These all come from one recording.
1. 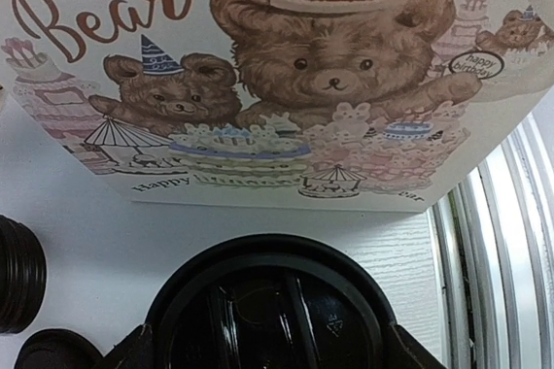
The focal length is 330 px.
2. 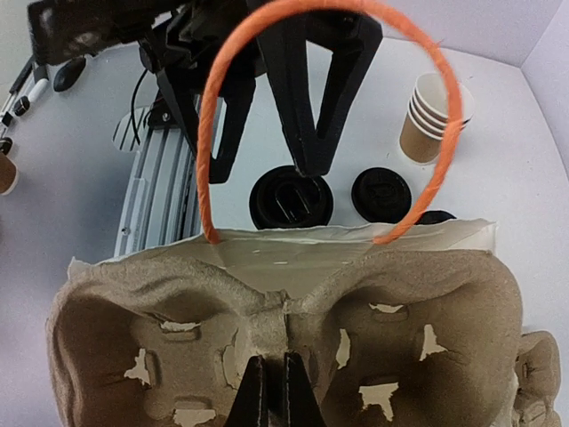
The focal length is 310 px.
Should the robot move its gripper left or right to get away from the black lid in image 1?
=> right
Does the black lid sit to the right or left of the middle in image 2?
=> right
